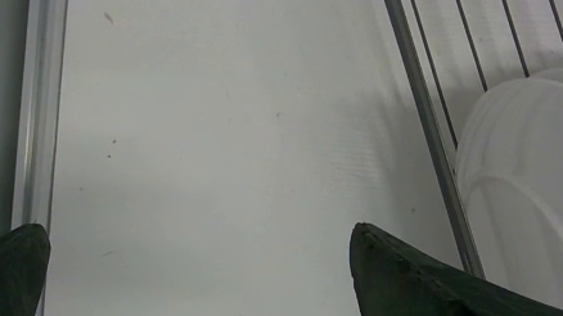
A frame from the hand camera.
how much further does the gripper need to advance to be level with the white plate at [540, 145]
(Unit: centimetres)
8.1 cm.

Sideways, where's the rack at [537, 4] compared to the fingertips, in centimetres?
Right by 24.2 cm.

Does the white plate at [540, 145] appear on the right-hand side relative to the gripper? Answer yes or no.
Yes.

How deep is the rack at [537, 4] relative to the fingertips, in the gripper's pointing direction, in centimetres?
24.5 cm.

